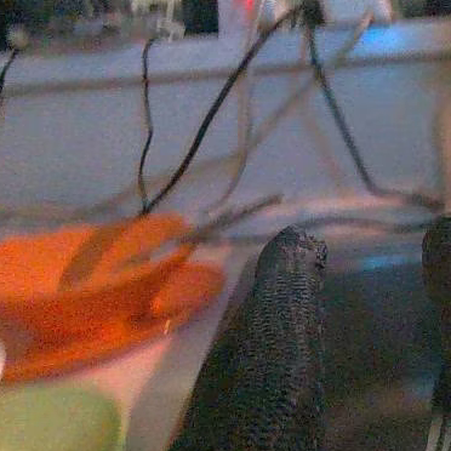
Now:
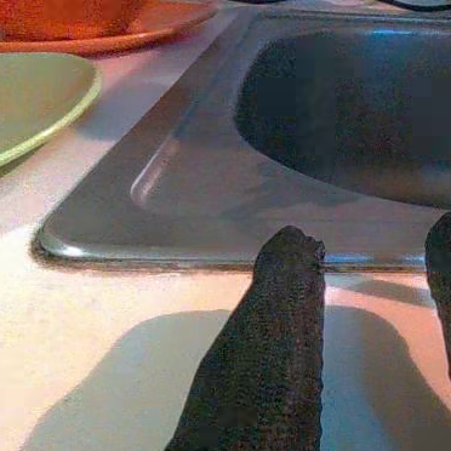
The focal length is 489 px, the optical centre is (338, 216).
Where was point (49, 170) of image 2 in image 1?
out of view
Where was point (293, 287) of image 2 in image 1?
on the gripper
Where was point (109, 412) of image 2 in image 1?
out of view
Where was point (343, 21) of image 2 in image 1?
[340, 255]
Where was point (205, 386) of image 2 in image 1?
on the gripper
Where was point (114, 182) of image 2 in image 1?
out of view
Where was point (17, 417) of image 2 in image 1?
out of view
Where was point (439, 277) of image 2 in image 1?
on the gripper
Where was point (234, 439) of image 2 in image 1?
on the gripper
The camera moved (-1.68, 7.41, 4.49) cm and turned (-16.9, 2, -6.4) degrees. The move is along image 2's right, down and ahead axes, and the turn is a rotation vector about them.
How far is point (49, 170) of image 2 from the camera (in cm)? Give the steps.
Match in image 1: out of view, so can't triangulate
Depth by eye ≈ 17.9 cm
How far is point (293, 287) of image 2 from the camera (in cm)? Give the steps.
Match in image 1: it moves with the camera, so can't triangulate
Depth by eye ≈ 7.9 cm
